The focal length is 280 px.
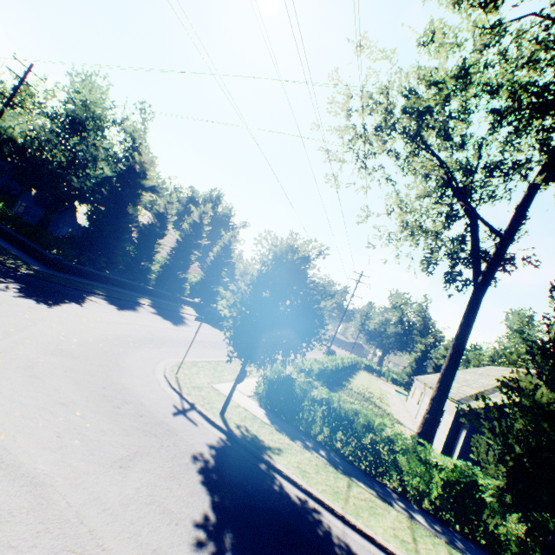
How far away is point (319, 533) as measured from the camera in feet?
18.9

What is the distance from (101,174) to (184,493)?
1038 inches

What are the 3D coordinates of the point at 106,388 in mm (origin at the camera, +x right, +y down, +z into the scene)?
(-4532, 2949, 7344)

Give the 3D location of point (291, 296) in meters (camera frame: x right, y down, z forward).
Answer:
(0.49, 0.64, 9.56)

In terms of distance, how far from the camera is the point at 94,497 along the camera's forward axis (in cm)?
429

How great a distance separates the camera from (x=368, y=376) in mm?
49500

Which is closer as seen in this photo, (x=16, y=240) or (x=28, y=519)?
(x=28, y=519)

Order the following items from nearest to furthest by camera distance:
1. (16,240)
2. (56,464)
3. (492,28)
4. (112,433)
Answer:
(56,464)
(112,433)
(492,28)
(16,240)

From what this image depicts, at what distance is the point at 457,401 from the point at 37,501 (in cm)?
2025

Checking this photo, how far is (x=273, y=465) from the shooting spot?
24.0 ft

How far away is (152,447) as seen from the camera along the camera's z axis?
5.98 meters

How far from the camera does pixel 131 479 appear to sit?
494cm

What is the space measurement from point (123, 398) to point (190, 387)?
270 cm

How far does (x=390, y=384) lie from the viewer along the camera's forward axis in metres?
54.9

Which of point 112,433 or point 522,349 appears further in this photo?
point 522,349

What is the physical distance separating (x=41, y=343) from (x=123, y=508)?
20.0ft

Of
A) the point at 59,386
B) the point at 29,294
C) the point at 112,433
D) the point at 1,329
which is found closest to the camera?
the point at 112,433

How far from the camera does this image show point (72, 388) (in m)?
6.71

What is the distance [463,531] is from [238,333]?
367 inches

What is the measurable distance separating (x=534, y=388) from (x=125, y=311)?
17791 millimetres

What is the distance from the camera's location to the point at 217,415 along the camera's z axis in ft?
28.0

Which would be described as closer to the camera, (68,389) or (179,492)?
(179,492)

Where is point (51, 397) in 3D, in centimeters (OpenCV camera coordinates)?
(-492, 262, 604)
